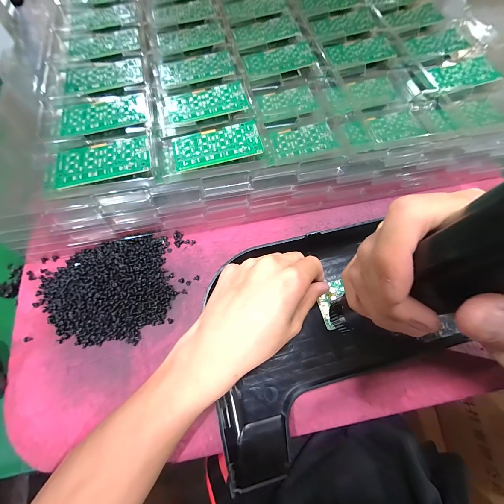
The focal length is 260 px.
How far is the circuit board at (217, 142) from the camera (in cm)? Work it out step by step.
Opposite edges: (173, 157), (260, 136)
True size ≈ 9.7 cm
Apparent size = √((260 - 173)² + (157 - 136)²) = 89 px
Distance from the camera = focal length · true size / apparent size = 260 · 9.7 / 89 = 28.3 cm
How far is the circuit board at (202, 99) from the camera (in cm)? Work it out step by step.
Opposite edges: (166, 113), (245, 94)
True size ≈ 9.7 cm
Apparent size = √((245 - 166)² + (113 - 94)²) = 81 px
Distance from the camera = focal length · true size / apparent size = 260 · 9.7 / 81 = 31.1 cm
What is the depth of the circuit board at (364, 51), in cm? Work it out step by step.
Opposite edges: (329, 59), (390, 45)
True size ≈ 8.9 cm
Apparent size = √((390 - 329)² + (59 - 45)²) = 63 px
Distance from the camera = focal length · true size / apparent size = 260 · 8.9 / 63 = 36.7 cm
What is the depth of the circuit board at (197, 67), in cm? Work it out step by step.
Opposite edges: (160, 77), (232, 62)
True size ≈ 9.5 cm
Apparent size = √((232 - 160)² + (77 - 62)²) = 74 px
Distance from the camera = focal length · true size / apparent size = 260 · 9.5 / 74 = 33.4 cm
